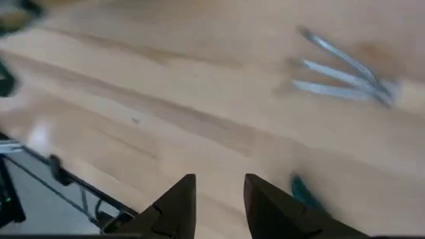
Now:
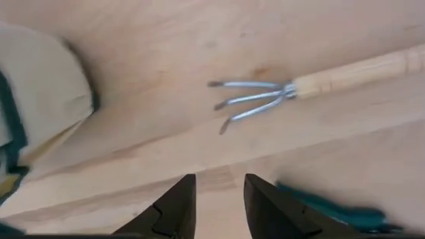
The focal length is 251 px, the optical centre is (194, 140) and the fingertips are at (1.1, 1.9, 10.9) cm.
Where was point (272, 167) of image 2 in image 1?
[296, 155]
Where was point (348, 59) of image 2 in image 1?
out of view
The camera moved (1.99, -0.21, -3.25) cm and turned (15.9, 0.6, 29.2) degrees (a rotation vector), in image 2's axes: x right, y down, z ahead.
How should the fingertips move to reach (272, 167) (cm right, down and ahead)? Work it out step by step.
Match in image 1: (296, 155)
Lens distortion: small
With the camera's turn undone = (296, 155) rotated by (-15.9, -0.6, -29.2) degrees = (308, 171)
Disparity in x = 308 - 272 = 36 px
Pixels from centre = 308 - 194 = 114 px
Depth = (focal length * move right - pixels from centre * move ahead) / disparity = (251 * 1.99 - 114 * (-3.25)) / 36 = (499.49 - (-370.5)) / 36 = 869.99 / 36 = 24.2 cm
Right of the camera = (x - centre x) * depth / focal length = (272 - 194) * 24.2 / 251 = 7.5 cm
Down from the camera = (y - centre y) * depth / focal length = (167 - 140) * 24.2 / 251 = 2.6 cm
From the fingertips = (right, down, depth) - fingertips = (7.5, 2.6, 24.2) - (1.1, 1.9, 10.9) = (6.4, 0.7, 13.3) cm
Between the fingers? no
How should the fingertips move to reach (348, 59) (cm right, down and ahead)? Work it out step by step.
Match in image 1: out of view, so can't triangulate
Depth ≈ 17.9 cm
Right of the camera ≈ 11.1 cm
Down from the camera ≈ -5.9 cm
From the fingertips = (right, down, depth) - fingertips = (11.1, -5.9, 17.9) - (1.1, 1.9, 10.9) = (10.0, -7.8, 7.0) cm
Between the fingers? no
